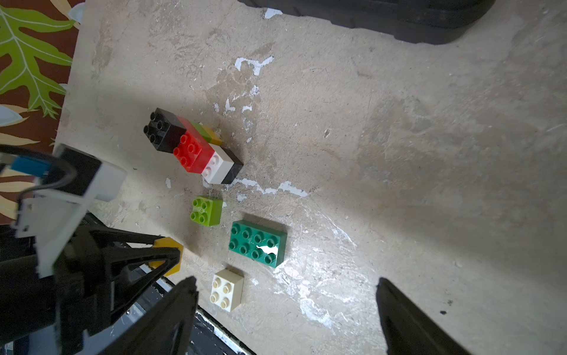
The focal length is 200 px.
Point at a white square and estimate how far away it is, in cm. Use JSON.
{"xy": [227, 288], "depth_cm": 22.8}
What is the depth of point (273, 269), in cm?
23.1
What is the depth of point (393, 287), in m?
0.09
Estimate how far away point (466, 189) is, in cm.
16.3
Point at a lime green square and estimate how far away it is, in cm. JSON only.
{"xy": [206, 210], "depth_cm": 25.3}
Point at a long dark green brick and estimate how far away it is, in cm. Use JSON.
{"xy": [258, 243], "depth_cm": 21.4}
